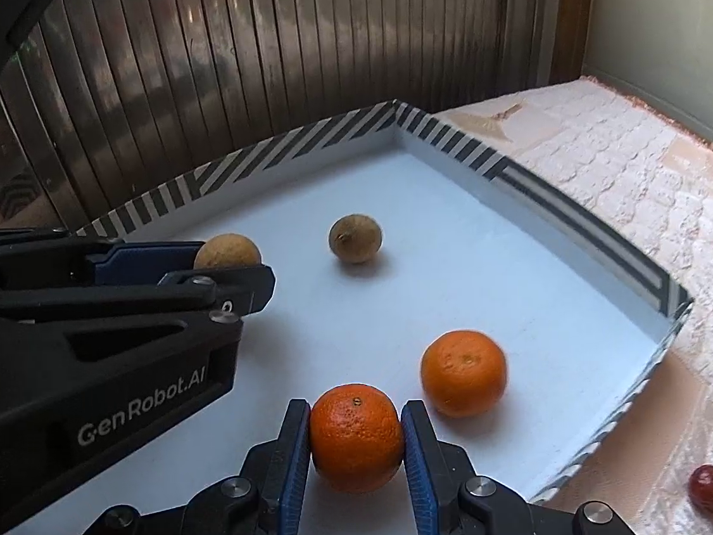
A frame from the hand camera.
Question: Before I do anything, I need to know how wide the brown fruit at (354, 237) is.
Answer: 2.5 cm.

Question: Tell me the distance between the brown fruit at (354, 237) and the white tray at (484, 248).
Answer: 7.1 cm.

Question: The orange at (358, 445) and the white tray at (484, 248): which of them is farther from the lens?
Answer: The white tray.

